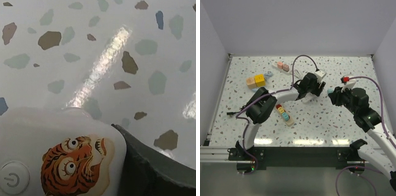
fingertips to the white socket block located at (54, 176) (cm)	6
